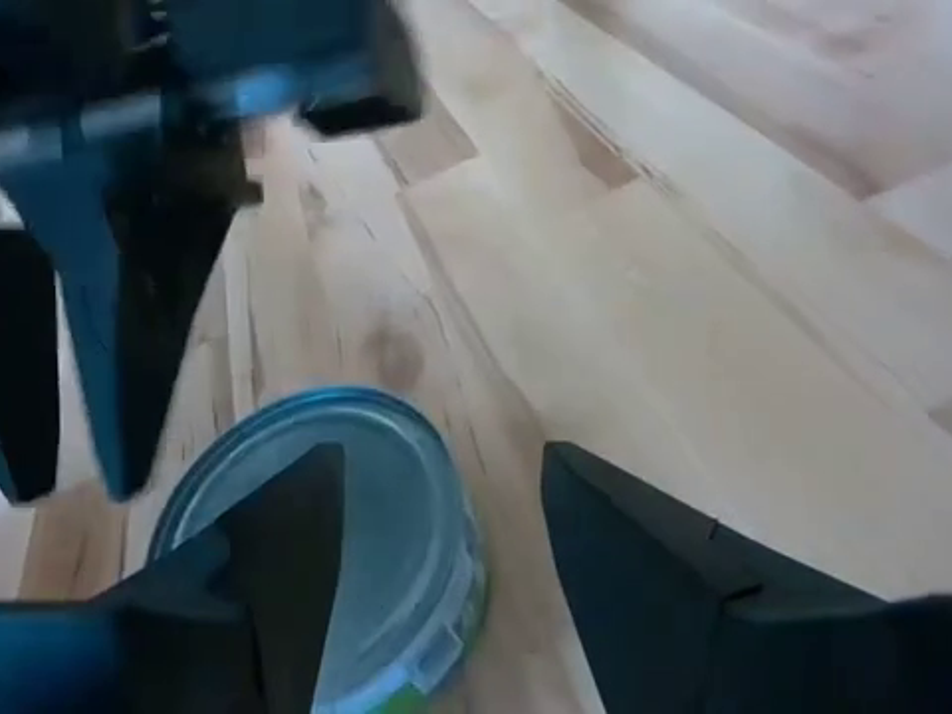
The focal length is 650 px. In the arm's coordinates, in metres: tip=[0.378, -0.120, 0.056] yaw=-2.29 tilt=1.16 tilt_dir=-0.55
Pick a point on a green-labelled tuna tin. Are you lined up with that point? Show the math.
Green-labelled tuna tin: pixel (409, 607)
Going straight down, the gripper lands at: (535, 626)
Gap right in the picture ≈ -0.024 m
Gap up in the picture ≈ 0.000 m
Picture right, in the arm's axes = (cos(yaw), sin(yaw)) = (cos(-2.29), sin(-2.29)) = (-0.659, -0.752)
Picture up, in the arm's axes = (-sin(yaw), cos(yaw)) = (0.752, -0.659)
Move = gap right * picture right + gap up * picture up = -0.024 * (-0.659, -0.752) + 0.000 * (0.752, -0.659) = (0.016, 0.018) m
New position = tip + move = (0.378, -0.120) + (0.016, 0.018) = (0.394, -0.102) m
Length of the move = sqrt(0.016^2 + 0.018^2) = 0.024 m
Lined up (within 0.02 m)? 0.024 >= 0.02, so no
